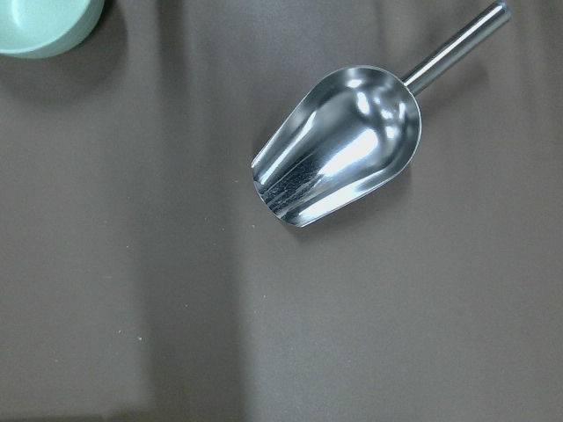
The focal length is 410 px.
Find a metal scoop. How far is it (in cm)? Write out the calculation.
Pixel: (339, 159)
Opposite edges: (348, 67), (420, 140)
Span in pixels = sqrt((420 - 348)^2 + (140 - 67)^2) = 103 px
True span ≈ 8.1 cm
Distance from the camera = focal length * true span / span in pixels = 410 * 8.1 / 103 = 32.2 cm
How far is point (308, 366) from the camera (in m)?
0.36
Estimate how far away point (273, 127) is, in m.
0.37
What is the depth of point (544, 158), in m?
0.36
